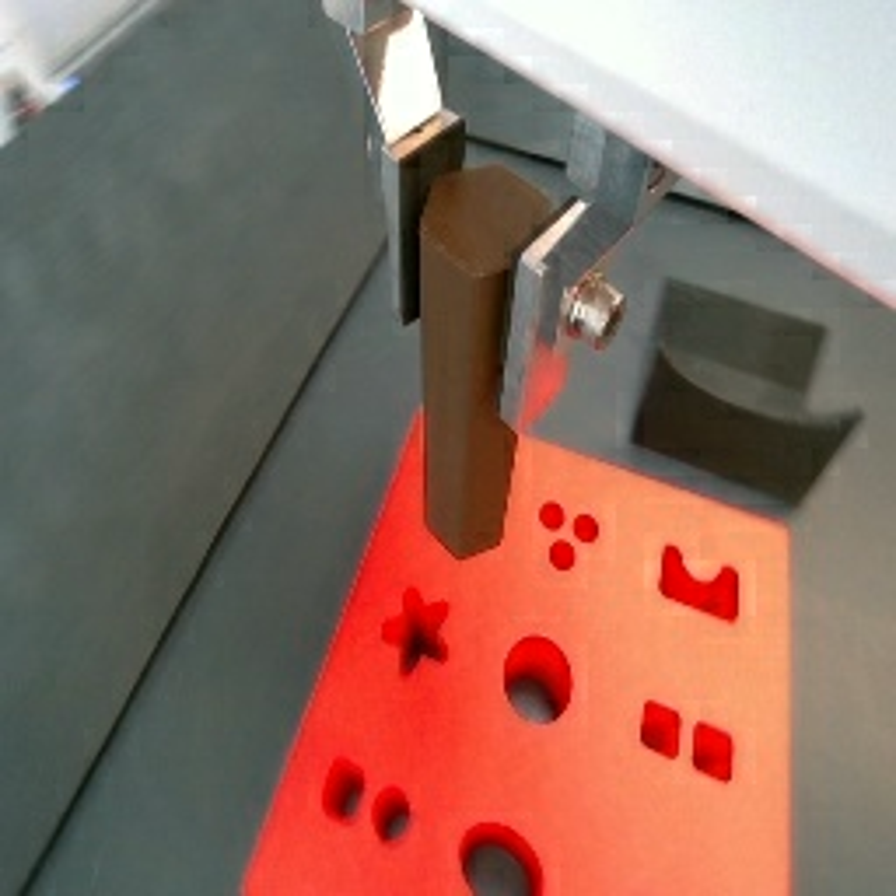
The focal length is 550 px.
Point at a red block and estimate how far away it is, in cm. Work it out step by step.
Location: (544, 705)
Endpoints: (327, 659), (789, 659)
Apparent size = 789 − 327 = 462 px
Physical size ≈ 24.0 cm
Depth = focal length × physical size / apparent size = 550 × 24.0 / 462 = 28.6 cm
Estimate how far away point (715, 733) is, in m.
0.269
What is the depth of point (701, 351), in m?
0.428
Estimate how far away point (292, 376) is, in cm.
42.5
